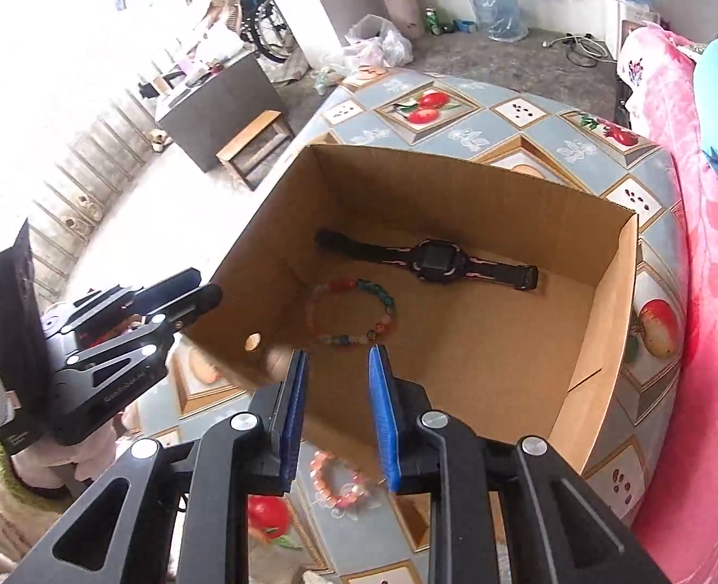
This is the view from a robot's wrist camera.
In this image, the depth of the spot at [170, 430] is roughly 33.6 cm.
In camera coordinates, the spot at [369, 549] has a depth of 22.5 cm.
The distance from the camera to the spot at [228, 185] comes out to 137.9 cm.
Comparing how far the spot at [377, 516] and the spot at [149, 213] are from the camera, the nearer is the spot at [377, 516].
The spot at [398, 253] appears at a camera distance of 33.6 cm.
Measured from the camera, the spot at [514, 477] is 6.6 cm away.
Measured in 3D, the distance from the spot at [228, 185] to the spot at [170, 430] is 128.7 cm.
